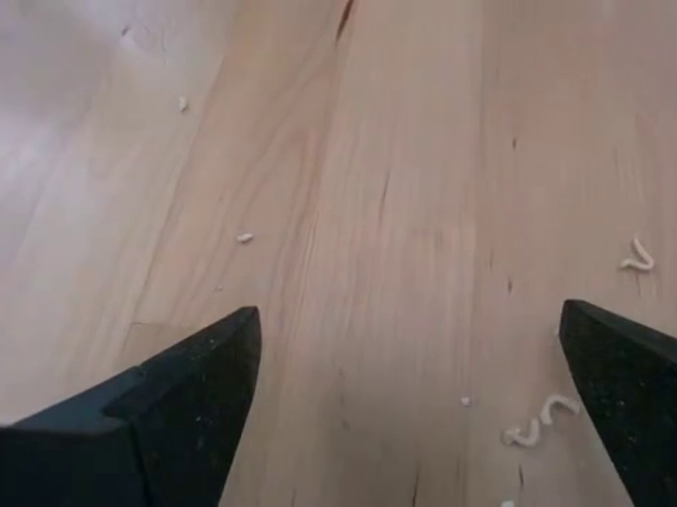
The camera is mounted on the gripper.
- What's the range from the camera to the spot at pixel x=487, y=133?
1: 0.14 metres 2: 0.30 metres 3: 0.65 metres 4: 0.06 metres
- 1
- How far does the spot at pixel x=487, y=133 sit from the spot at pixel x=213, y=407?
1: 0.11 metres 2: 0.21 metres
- 1
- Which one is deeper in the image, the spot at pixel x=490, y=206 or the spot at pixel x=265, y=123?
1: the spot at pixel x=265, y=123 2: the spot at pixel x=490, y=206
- 1
